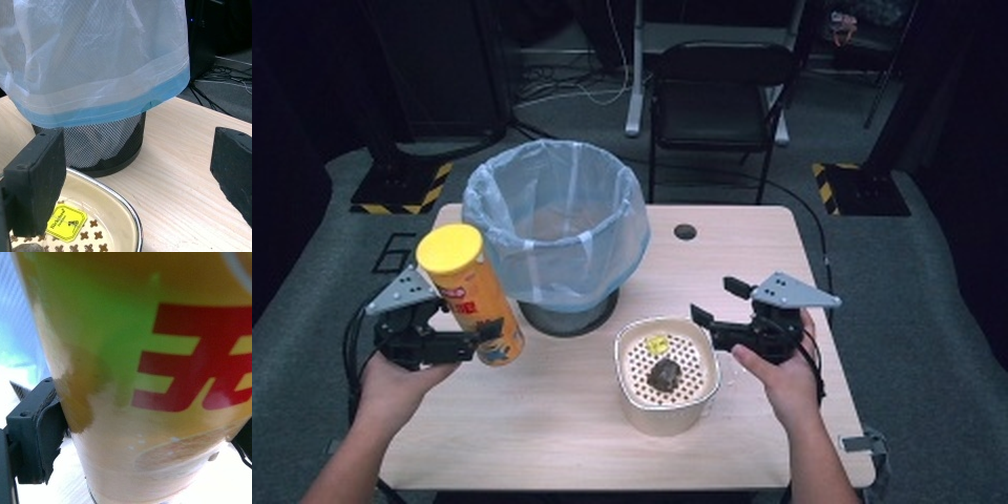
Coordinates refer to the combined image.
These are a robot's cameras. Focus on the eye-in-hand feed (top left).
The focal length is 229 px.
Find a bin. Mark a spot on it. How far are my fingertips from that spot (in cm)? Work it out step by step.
Where the fingertips would meet: at (136, 139), depth ≈ 11.2 cm
Bin: at (100, 79), depth ≈ 23.7 cm
Forward = object depth - fingertip depth = 23.7 - 11.2 = 12.5 cm
Right of the fingertips ≈ -2.7 cm
Down from the fingertips ≈ -5.5 cm
Distance = sqrt(forward^2 + right^2 + down^2) = sqrt(12.5^2 + (-2.7)^2 + (-5.5)^2) = 13.9 cm
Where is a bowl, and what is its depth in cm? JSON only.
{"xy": [127, 209], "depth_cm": 17.3}
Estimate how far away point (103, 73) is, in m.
0.234
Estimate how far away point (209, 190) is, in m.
0.338
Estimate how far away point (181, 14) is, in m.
0.251
